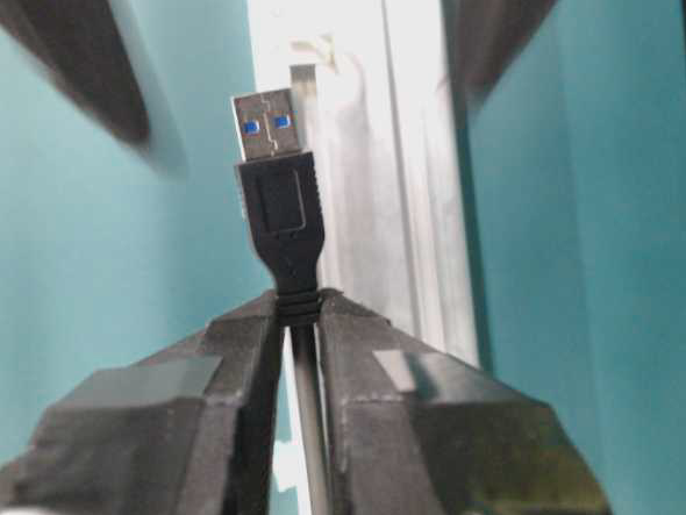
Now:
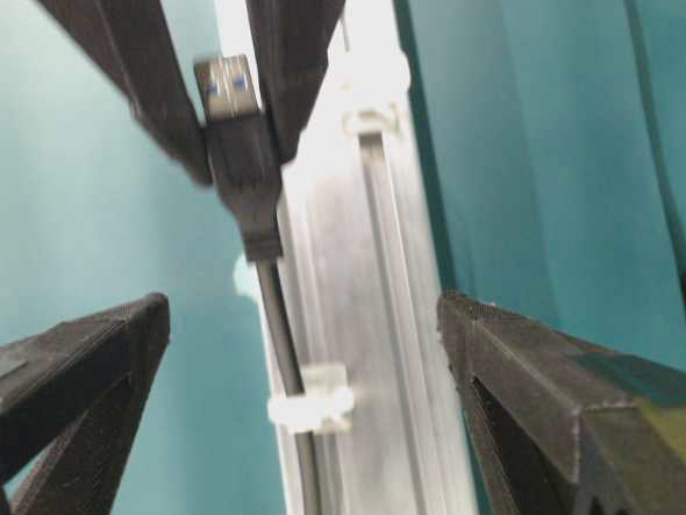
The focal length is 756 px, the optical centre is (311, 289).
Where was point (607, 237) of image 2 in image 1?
out of view
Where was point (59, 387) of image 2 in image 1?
on the gripper
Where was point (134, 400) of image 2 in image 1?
on the gripper
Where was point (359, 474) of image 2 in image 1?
[340, 118]
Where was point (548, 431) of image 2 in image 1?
on the gripper
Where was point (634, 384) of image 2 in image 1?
on the gripper
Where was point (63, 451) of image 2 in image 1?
on the gripper
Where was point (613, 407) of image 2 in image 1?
on the gripper
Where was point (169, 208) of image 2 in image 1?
out of view
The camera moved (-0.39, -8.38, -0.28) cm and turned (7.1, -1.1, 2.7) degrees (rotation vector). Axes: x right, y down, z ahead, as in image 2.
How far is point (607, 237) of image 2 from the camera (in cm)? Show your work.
Same point in image 1: out of view, so can't triangulate
Estimated depth ≈ 27.3 cm
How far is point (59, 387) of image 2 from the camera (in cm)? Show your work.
Same point in image 1: it moves with the camera, so can't triangulate
Estimated depth ≈ 9.9 cm
